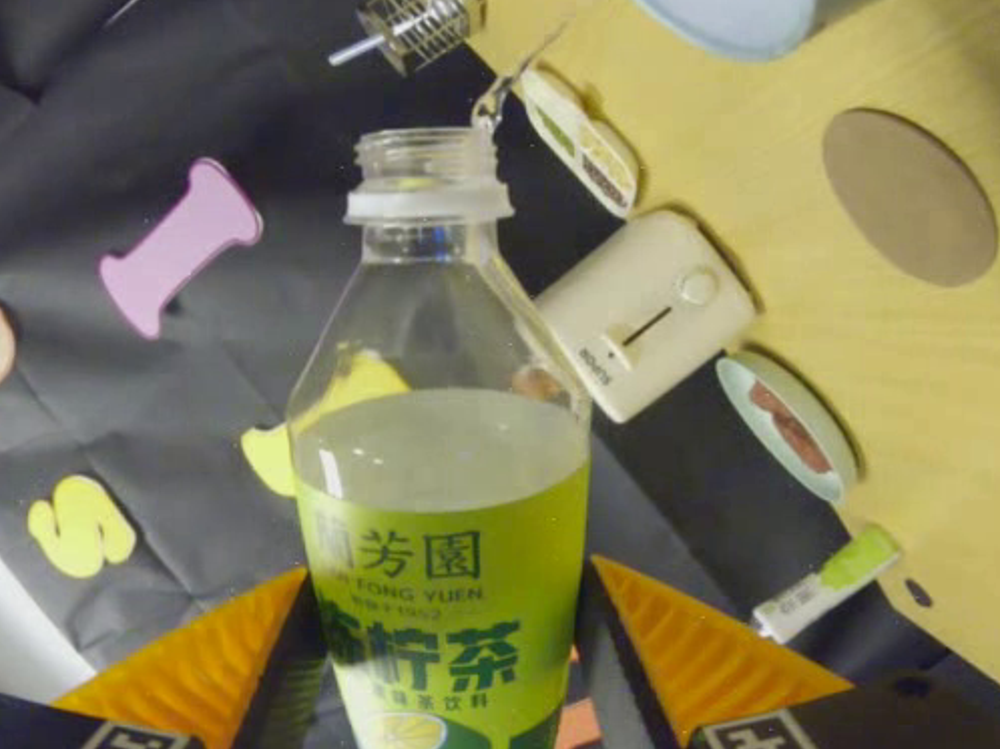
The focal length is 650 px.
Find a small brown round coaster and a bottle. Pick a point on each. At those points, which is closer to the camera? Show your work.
Small brown round coaster: at (902, 183), depth: about 27.2 cm
Bottle: at (438, 404), depth: about 11.0 cm
Depths: 11.0 < 27.2
Closer to the camera: bottle
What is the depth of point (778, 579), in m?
0.74
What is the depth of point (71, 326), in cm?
94.5
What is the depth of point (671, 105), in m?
0.47
